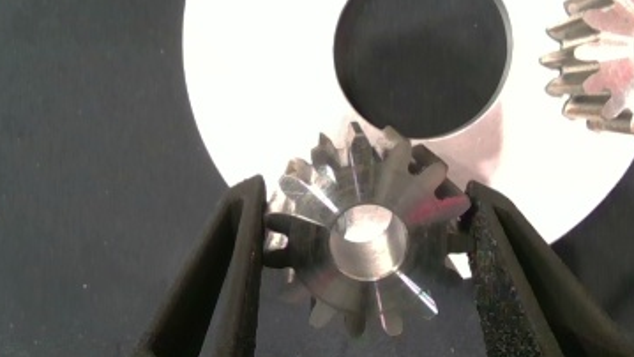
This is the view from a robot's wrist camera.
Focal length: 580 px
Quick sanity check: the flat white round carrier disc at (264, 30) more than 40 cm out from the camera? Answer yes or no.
No.
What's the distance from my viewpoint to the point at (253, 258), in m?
0.097 m.
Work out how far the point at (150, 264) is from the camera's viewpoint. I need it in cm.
18.4 cm.
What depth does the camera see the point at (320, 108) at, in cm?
17.0 cm.
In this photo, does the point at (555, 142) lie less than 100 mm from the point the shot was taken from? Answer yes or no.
No.
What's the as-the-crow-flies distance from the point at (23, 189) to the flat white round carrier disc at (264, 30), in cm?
9.2 cm.
